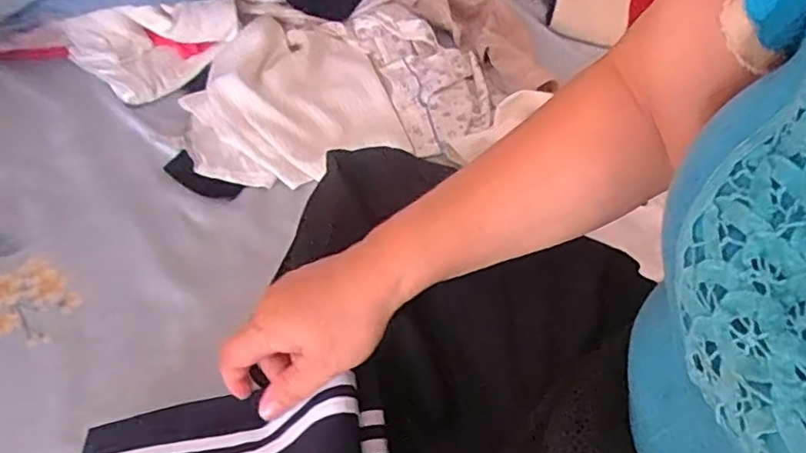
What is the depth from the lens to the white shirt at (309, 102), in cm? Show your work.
Edges: (185, 146), (411, 146)
True size across the view ~ 28.2 cm
Size in pixels = 411 - 185 = 226 px
Focal length ~ 600 px
Depth = focal length * true size / size in pixels = 600 * 28.2 / 226 = 74.9 cm
